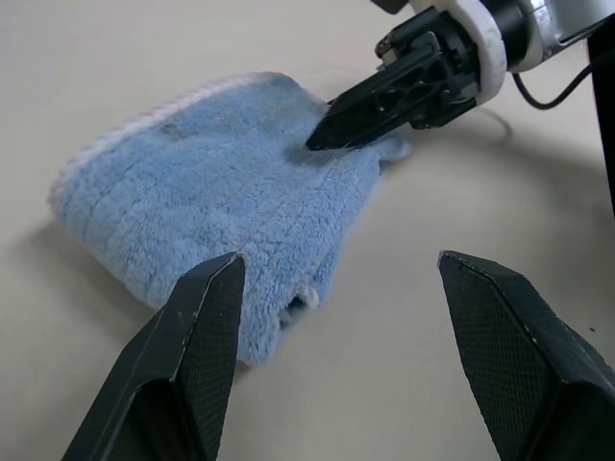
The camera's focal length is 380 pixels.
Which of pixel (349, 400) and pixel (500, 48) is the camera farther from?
Probably pixel (500, 48).
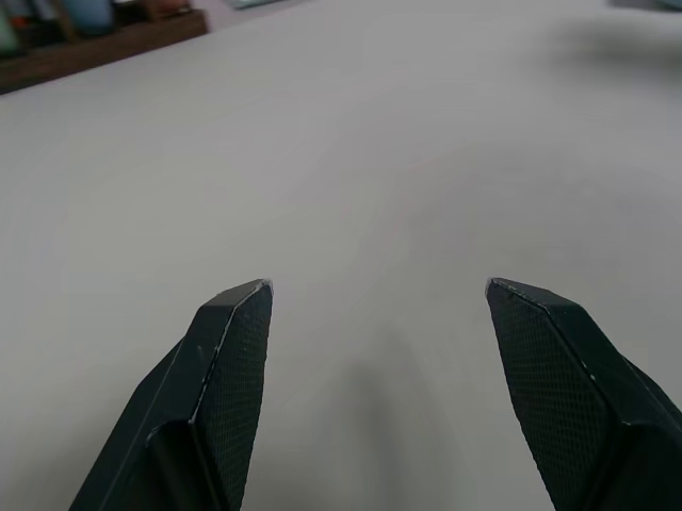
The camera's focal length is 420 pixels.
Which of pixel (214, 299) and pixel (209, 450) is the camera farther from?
Probably pixel (214, 299).
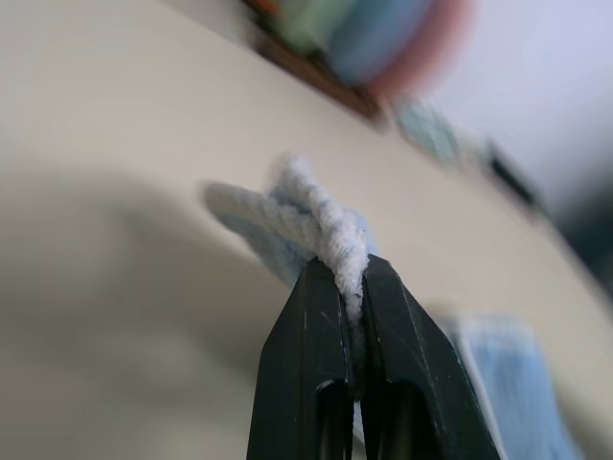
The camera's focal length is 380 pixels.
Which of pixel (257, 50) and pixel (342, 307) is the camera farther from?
Probably pixel (257, 50).
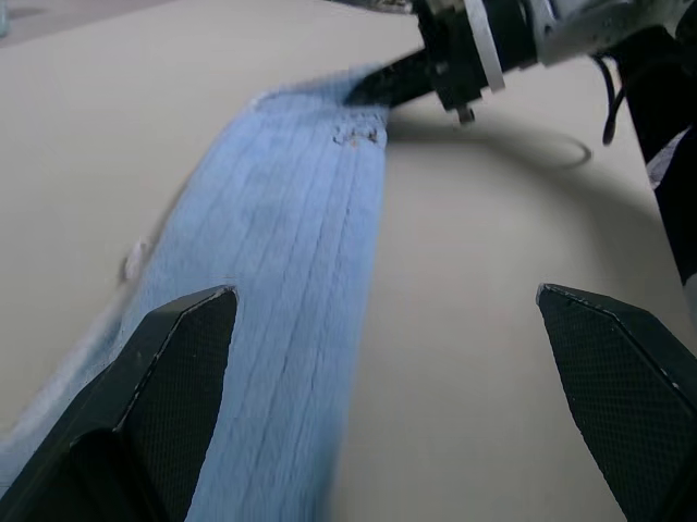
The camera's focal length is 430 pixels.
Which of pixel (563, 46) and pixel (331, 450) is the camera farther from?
Probably pixel (563, 46).
